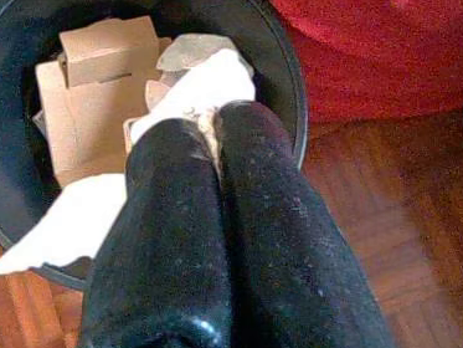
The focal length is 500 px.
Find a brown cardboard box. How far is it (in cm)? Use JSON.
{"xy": [86, 112], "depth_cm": 53.2}
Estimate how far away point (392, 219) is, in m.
0.672
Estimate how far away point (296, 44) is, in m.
0.461
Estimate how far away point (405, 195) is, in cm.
68.2
